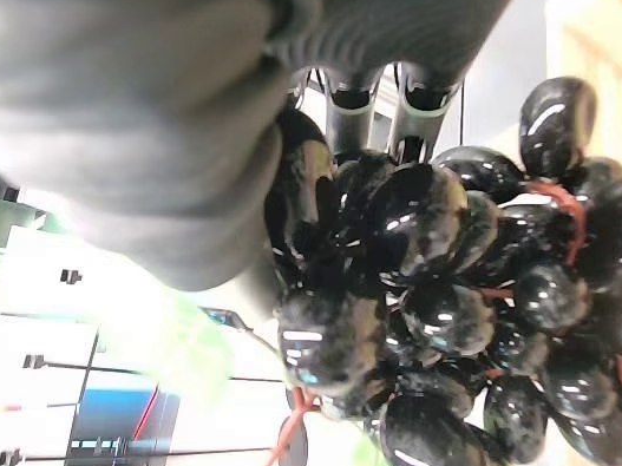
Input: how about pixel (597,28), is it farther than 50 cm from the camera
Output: Nope
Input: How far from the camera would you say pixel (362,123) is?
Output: 14.0 cm
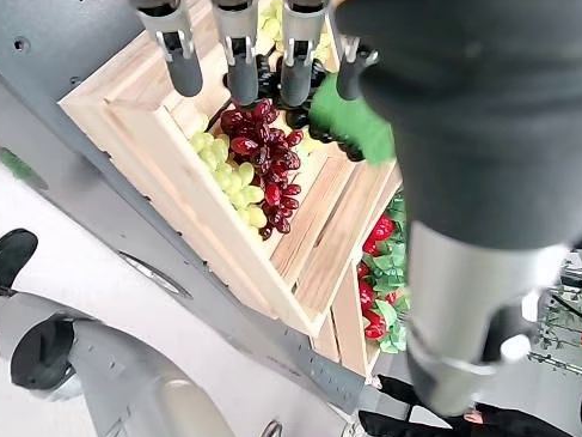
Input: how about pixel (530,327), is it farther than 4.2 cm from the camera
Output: Yep
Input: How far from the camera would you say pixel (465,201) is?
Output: 6.1 cm
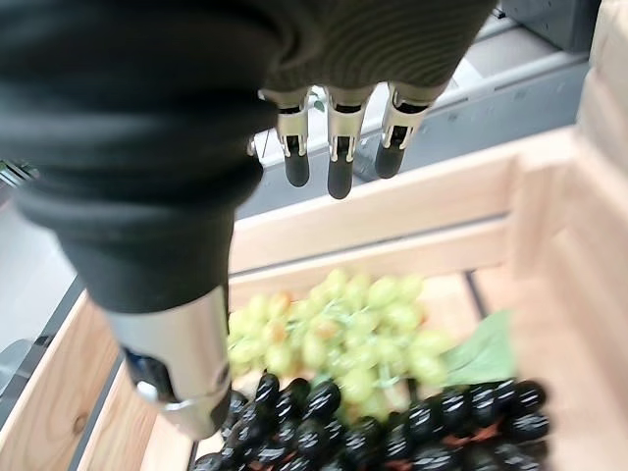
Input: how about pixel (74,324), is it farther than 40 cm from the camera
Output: Nope
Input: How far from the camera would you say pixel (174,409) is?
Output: 7.7 cm
